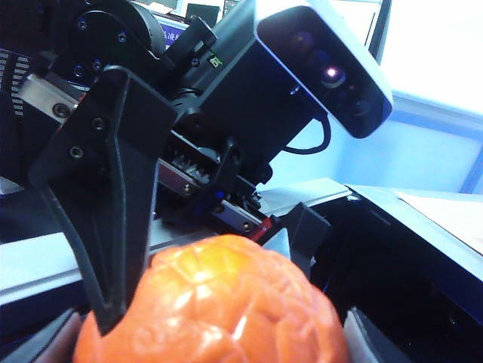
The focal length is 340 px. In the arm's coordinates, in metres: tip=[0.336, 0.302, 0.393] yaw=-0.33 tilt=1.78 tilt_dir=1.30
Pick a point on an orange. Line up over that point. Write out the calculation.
Orange: pixel (220, 299)
Where the gripper would land: (213, 314)
Error right in the image ≈ -0.001 m
Error up in the image ≈ -0.011 m, after correcting for the viewing angle (in raw pixels, the point is above the landing spot)
Image right, in the arm's axes = (cos(yaw), sin(yaw)) = (cos(-0.33), sin(-0.33)) = (0.946, -0.324)
Image up, in the arm's axes = (-sin(yaw), cos(yaw)) = (0.324, 0.946)
Move = error right × image right + error up × image up = -0.001 × (0.946, -0.324) + (-0.011) × (0.324, 0.946) = (-0.005, -0.010) m
New position = tip + move = (0.336, 0.302) + (-0.005, -0.010) = (0.331, 0.292) m
Length of the move = √((-0.005)² + (-0.010)²) = 0.011 m
Lined up already (within 0.02 m)? 0.011 < 0.02, so yes
